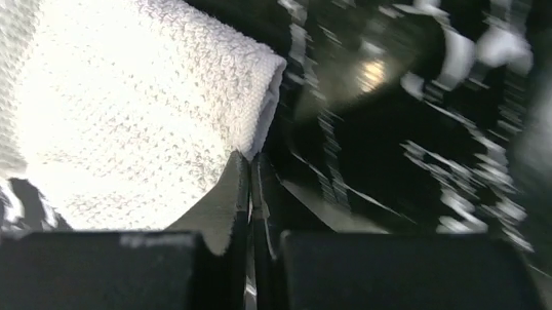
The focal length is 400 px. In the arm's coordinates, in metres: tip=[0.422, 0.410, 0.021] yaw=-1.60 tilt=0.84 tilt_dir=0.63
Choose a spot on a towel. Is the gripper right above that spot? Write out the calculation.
Towel: at (77, 81)
Spot straight below the gripper: (259, 159)
Error right in the picture ≈ -0.082 m
Error up in the picture ≈ 0.027 m
Picture right, in the arm's axes = (cos(yaw), sin(yaw)) = (cos(-1.60), sin(-1.60)) = (-0.029, -1.000)
Picture up, in the arm's axes = (-sin(yaw), cos(yaw)) = (1.000, -0.029)
Move = error right × picture right + error up × picture up = -0.082 × (-0.029, -1.000) + 0.027 × (1.000, -0.029) = (0.029, 0.081) m
Goal = tip + move = (0.422, 0.410) + (0.029, 0.081) = (0.451, 0.491) m
Length of the move = √(0.029² + 0.081²) = 0.086 m
Lined up (within 0.02 m)? 0.086 ≥ 0.02, so no
